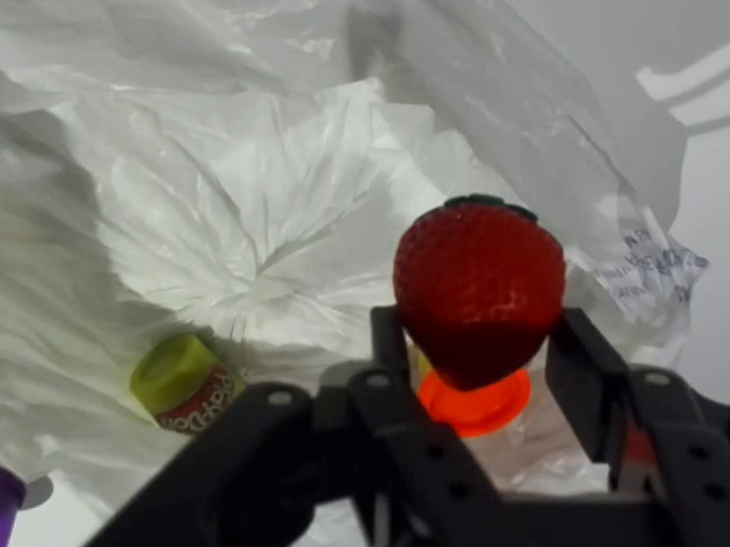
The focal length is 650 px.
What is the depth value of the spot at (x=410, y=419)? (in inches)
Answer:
Roughly 4.4in from the viewpoint.
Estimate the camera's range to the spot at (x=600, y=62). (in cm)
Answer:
The camera is 26.2cm from the spot at (x=600, y=62).
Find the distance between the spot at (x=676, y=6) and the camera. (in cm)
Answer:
I'd estimate 25.4cm.
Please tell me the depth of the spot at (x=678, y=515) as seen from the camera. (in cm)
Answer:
Approximately 8.5cm.
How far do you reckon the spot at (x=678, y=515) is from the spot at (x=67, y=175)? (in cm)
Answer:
Around 23.9cm, point to point.
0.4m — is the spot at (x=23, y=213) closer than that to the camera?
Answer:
Yes
